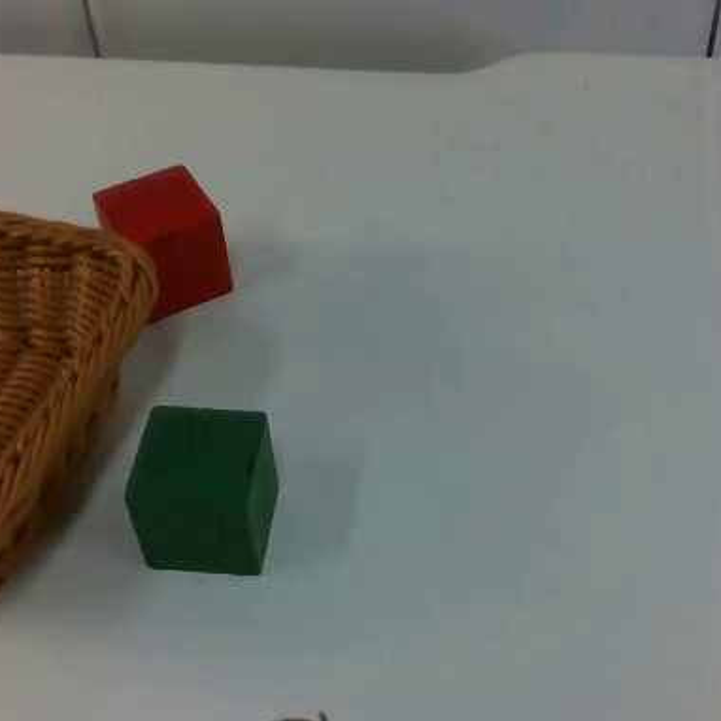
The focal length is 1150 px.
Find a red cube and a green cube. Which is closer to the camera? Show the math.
Red cube: pixel (163, 236), depth ≈ 54.6 cm
Green cube: pixel (204, 489), depth ≈ 44.4 cm
Compare the depths: 44.4 < 54.6
Closer to the camera: green cube
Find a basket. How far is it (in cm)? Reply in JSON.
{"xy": [59, 285], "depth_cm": 53.2}
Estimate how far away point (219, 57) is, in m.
0.766
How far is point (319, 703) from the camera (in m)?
0.436
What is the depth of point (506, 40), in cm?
72.7
